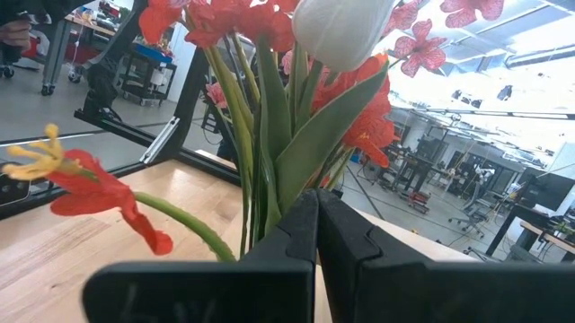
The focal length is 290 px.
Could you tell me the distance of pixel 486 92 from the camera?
4.137 metres

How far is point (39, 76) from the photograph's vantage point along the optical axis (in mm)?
3660

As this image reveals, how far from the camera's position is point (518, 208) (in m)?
3.440

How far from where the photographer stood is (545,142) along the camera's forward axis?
12.598 ft

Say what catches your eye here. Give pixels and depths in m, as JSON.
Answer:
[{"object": "red blooms", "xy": [371, 128], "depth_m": 0.124}]

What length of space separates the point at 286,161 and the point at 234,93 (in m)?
0.039

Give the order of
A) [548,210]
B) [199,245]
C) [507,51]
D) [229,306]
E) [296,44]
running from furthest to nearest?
[507,51] > [548,210] > [199,245] > [296,44] > [229,306]

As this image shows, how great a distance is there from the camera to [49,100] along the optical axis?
3.066 metres

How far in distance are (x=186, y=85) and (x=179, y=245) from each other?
446 mm

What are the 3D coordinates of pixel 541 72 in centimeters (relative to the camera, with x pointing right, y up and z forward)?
(339.0, 116.0, 382.1)

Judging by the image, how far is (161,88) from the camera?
398.5 cm

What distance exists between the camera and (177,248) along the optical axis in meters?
0.420

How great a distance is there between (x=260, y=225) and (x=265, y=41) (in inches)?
3.16

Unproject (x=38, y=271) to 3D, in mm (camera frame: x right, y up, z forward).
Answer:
(-253, -114, 293)

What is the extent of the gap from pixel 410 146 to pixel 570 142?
1.883 meters

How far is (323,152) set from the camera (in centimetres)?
12.0

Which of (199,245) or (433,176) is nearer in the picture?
(199,245)

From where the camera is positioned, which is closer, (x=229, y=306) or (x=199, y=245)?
(x=229, y=306)
